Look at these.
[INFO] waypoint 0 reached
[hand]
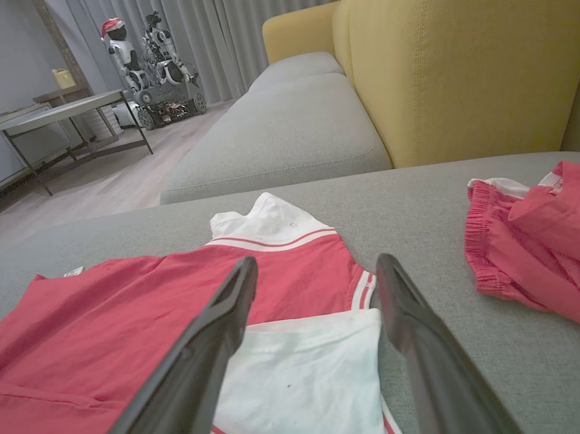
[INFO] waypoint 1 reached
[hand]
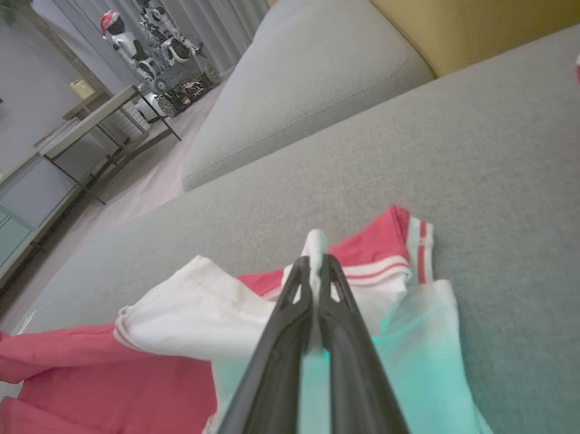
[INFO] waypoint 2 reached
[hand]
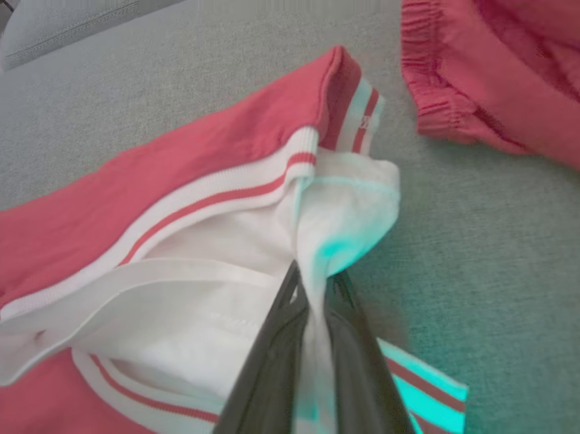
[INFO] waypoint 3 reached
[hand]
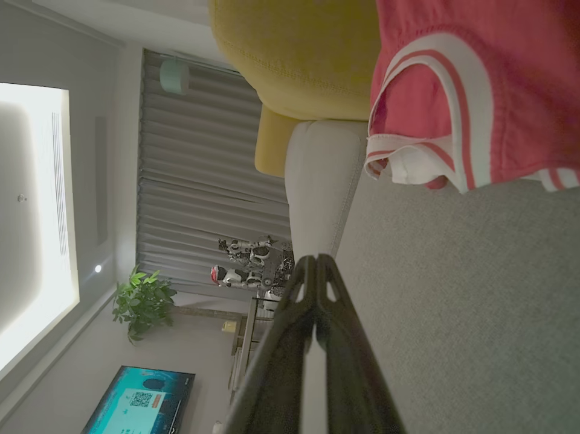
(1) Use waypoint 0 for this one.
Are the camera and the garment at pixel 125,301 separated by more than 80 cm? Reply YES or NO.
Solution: NO
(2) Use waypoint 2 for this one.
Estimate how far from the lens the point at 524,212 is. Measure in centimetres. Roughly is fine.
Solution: 12
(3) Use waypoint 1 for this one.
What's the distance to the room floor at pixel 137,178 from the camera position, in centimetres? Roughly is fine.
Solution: 223
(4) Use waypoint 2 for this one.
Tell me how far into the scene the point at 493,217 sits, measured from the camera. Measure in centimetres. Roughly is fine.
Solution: 12
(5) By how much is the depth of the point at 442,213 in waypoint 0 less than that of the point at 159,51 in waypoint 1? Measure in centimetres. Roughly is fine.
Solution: 283
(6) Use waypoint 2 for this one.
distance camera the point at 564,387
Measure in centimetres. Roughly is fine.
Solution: 9
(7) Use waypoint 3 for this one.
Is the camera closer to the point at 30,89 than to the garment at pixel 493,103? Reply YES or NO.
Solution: NO
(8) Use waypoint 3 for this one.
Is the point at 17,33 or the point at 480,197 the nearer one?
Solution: point at 480,197
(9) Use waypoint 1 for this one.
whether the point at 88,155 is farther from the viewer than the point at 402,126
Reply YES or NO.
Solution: YES
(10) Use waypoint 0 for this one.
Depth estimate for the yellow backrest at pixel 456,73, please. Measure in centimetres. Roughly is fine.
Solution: 49
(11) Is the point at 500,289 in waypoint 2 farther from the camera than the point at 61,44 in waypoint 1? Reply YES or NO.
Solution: NO
